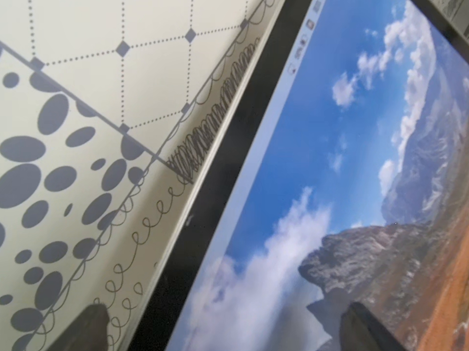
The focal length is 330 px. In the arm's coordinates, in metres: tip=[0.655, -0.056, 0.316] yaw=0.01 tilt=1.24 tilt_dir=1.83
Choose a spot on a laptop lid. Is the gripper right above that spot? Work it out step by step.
Laptop lid: at (365, 195)
Going straight down, the gripper lands at: (276, 338)
Offset right in the picture ≈ 0.037 m
Offset up in the picture ≈ 0.050 m
Picture right, in the arm's axes = (cos(yaw), sin(yaw)) = (cos(0.01), sin(0.01)) = (1.000, 0.010)
Picture up, in the arm's axes = (-sin(yaw), cos(yaw)) = (-0.010, 1.000)
Move = offset right × picture right + offset up × picture up = 0.037 × (1.000, 0.010) + 0.050 × (-0.010, 1.000) = (0.036, 0.050) m
Target = tip + move = (0.655, -0.056) + (0.036, 0.050) = (0.691, -0.006) m
Distance to move = √(0.036² + 0.050²) = 0.062 m
Lined up (within 0.02 m)? 0.062 ≥ 0.02, so no
